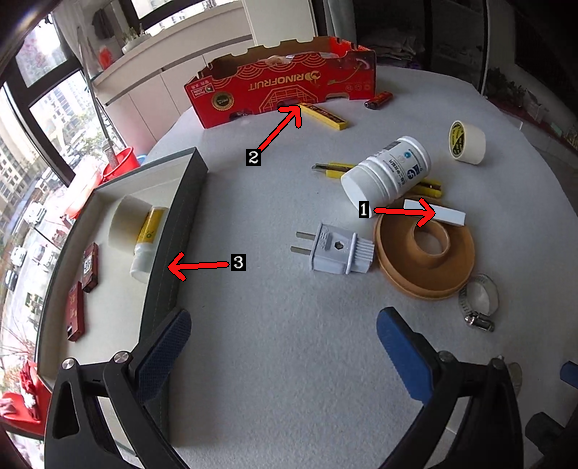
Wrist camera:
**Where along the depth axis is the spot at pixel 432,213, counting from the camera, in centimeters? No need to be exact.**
13 centimetres

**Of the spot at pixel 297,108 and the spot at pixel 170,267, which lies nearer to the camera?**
the spot at pixel 170,267

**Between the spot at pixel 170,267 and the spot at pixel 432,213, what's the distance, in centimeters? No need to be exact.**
20 centimetres

